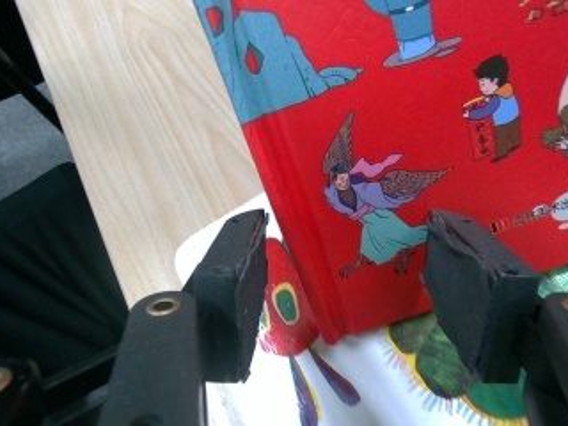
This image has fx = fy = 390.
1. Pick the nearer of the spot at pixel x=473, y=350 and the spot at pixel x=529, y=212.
the spot at pixel x=473, y=350
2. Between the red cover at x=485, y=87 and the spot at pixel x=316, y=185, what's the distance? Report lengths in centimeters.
5.4 centimetres
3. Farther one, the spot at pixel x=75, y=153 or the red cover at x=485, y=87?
the spot at pixel x=75, y=153
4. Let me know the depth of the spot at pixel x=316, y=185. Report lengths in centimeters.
9.4 centimetres
